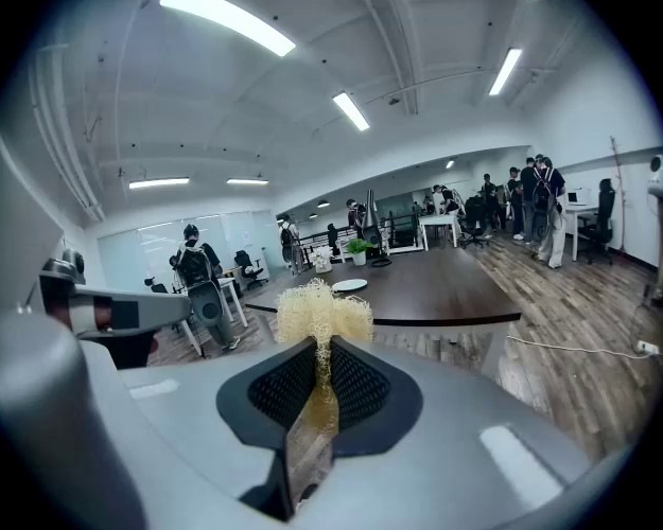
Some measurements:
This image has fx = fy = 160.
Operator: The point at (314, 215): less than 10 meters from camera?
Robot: Yes
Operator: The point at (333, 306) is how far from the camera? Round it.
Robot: The camera is separated from the point at (333, 306) by 0.1 meters.
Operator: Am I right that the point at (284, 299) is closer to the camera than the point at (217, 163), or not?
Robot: Yes
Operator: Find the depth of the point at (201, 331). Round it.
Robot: The point at (201, 331) lies at roughly 2.0 meters from the camera.
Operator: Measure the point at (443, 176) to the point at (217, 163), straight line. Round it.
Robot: The Euclidean distance from the point at (443, 176) to the point at (217, 163) measures 6.1 meters.
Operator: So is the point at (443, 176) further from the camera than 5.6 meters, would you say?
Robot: No
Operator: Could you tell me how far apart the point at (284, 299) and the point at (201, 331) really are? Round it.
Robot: Measured point to point, the point at (284, 299) and the point at (201, 331) are 3.0 meters apart.
